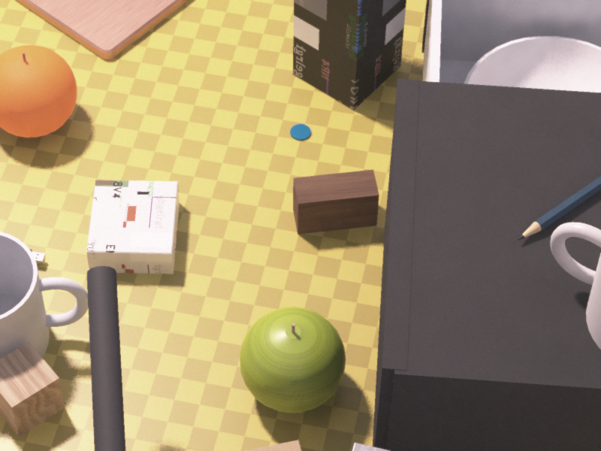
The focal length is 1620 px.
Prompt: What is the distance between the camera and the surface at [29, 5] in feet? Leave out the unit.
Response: 5.1

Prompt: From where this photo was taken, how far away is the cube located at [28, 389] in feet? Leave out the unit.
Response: 4.1

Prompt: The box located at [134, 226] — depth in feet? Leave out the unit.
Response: 4.5

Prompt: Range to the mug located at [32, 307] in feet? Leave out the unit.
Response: 4.1

